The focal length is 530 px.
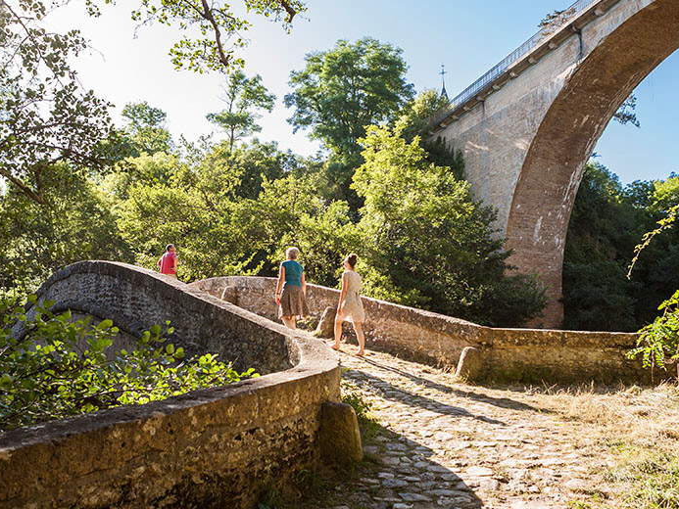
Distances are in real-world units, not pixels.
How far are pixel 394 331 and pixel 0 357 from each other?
5.66 m

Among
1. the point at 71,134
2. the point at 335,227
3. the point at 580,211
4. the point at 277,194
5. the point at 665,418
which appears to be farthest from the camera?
the point at 580,211

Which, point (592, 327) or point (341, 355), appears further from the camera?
point (592, 327)

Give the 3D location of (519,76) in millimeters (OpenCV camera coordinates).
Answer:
(5669, -5594, 16812)

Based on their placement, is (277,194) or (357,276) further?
(277,194)

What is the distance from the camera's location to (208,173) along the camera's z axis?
67.1 ft

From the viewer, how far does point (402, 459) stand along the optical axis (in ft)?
12.0

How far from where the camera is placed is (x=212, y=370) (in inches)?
144

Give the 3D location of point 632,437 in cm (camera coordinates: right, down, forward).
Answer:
(207, 129, 379)

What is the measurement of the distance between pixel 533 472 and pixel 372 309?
200 inches

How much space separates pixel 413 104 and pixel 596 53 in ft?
37.2

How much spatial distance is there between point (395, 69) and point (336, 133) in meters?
4.45

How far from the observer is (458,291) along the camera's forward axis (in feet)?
40.3

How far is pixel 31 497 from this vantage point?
5.78 ft

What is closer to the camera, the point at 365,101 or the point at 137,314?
the point at 137,314

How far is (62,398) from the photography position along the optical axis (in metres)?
3.27

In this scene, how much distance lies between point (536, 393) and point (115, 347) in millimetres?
5821

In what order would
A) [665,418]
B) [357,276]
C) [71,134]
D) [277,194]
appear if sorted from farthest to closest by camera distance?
[277,194] > [357,276] > [71,134] > [665,418]

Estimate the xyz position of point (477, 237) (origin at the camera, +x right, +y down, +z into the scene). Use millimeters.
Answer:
(3460, -431, 13380)

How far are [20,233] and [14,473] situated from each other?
4.99m

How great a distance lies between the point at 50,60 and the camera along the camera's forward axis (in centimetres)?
483

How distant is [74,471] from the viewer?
1895 millimetres

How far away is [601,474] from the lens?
10.4ft
